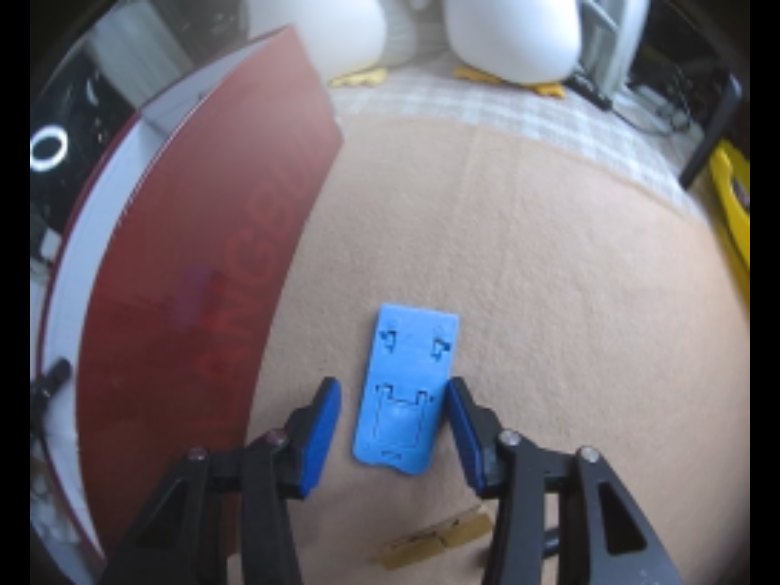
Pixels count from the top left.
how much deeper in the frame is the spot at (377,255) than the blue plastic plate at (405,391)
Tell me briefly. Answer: About 2.5 centimetres.
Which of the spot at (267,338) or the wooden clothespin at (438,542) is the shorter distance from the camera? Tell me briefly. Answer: The wooden clothespin at (438,542) is closer to the camera.
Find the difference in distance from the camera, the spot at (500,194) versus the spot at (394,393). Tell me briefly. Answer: Depth difference is 2.3 centimetres.
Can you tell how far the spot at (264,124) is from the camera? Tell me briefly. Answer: 9.7 centimetres.
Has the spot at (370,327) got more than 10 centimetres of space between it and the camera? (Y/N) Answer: Y
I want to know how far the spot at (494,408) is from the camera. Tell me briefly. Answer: Estimated at 11.9 centimetres.
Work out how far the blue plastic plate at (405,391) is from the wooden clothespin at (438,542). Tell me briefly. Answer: ~7.8 centimetres
